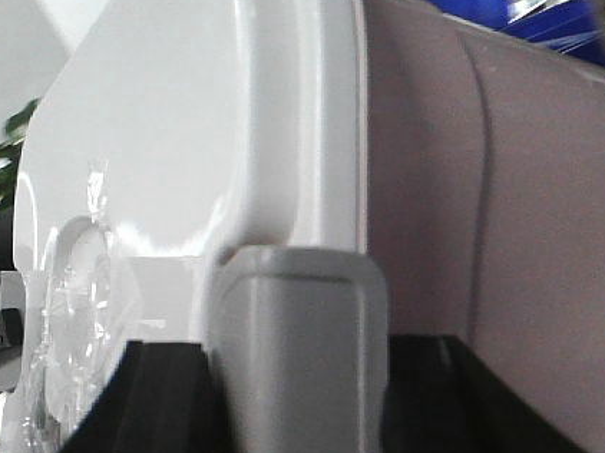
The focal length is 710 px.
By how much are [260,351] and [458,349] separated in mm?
30

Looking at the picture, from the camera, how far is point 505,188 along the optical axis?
145 mm

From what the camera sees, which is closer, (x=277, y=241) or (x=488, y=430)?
(x=488, y=430)

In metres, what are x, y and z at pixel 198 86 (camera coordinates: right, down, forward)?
(-0.018, -0.024, 0.121)

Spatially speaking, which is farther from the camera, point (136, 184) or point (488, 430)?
point (136, 184)

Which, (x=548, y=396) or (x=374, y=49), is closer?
(x=374, y=49)

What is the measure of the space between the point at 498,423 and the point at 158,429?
4.0 cm

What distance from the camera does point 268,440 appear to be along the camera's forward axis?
0.092 metres

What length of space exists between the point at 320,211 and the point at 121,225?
0.205 ft

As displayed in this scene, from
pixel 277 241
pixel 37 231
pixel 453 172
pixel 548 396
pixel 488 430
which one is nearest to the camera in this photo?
pixel 488 430

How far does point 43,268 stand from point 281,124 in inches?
6.39

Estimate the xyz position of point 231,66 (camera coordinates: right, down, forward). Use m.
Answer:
(-0.011, -0.025, 0.108)

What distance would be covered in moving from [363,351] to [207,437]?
0.023 meters

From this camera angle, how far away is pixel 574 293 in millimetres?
161

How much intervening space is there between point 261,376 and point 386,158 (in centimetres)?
5.6

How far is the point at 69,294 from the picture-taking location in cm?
20.7

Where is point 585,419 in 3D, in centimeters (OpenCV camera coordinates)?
(6.7, 4.6, 17.6)

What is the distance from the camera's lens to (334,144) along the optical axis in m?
0.110

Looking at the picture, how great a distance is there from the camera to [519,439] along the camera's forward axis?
8.3 cm

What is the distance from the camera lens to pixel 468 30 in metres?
0.161

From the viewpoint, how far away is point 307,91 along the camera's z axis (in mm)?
104

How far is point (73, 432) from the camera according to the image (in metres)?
0.088

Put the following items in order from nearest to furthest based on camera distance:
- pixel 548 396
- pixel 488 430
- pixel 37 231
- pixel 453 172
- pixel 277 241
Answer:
pixel 488 430
pixel 277 241
pixel 453 172
pixel 548 396
pixel 37 231
